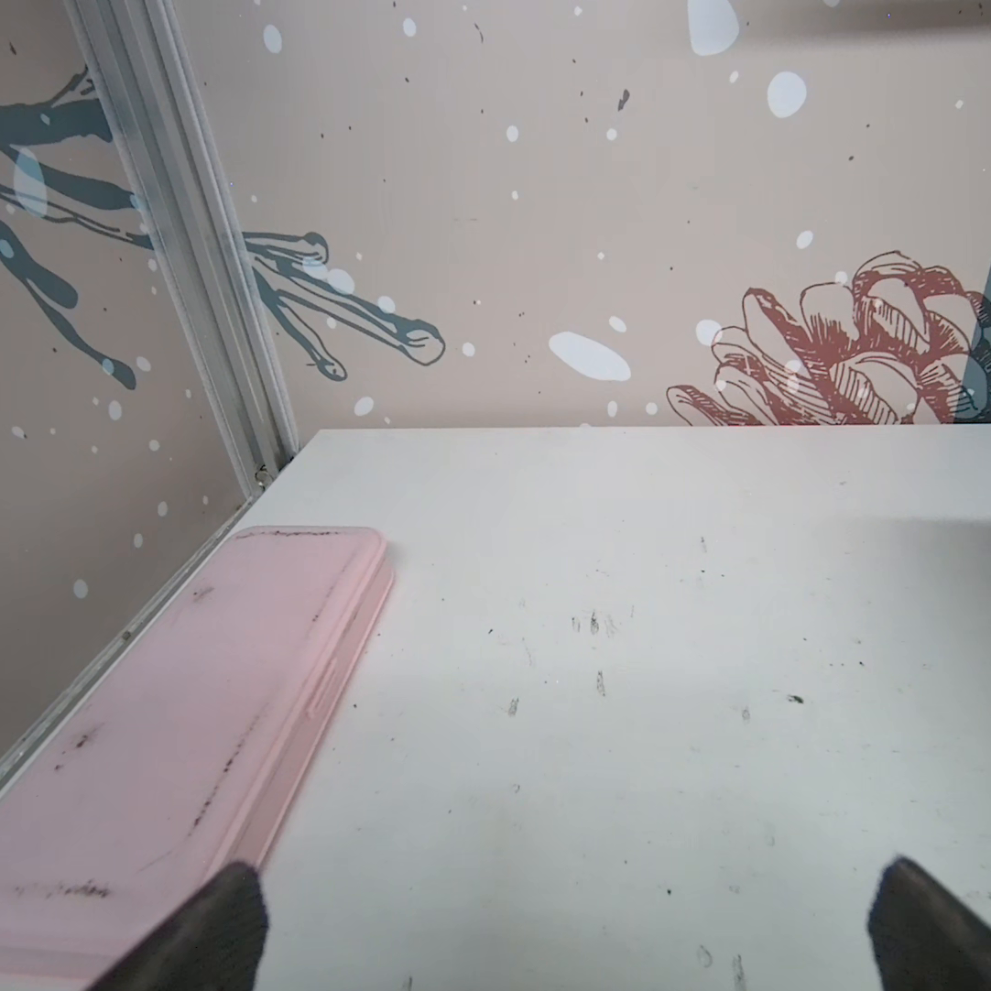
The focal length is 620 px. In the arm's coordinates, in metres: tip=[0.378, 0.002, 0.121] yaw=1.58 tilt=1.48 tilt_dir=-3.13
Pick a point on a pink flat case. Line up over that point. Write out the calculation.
Pink flat case: at (184, 752)
Going straight down, the gripper lands: below the image
Gap right in the image ~ -0.139 m
Gap up in the image ~ 0.098 m
Image right, in the arm's axes = (cos(yaw), sin(yaw)) = (cos(1.58), sin(1.58)) = (-0.009, 1.000)
Image up, in the arm's axes = (-sin(yaw), cos(yaw)) = (-1.000, -0.009)
Move = gap right * image right + gap up * image up = -0.139 * (-0.009, 1.000) + 0.098 * (-1.000, -0.009) = (-0.097, -0.140) m
Target = tip + move = (0.378, 0.002) + (-0.097, -0.140) = (0.281, -0.138) m
Length of the move = sqrt((-0.097)**2 + (-0.140)**2) = 0.170 m
Lined up before moving (within 0.02 m)? 0.170 >= 0.02, so no
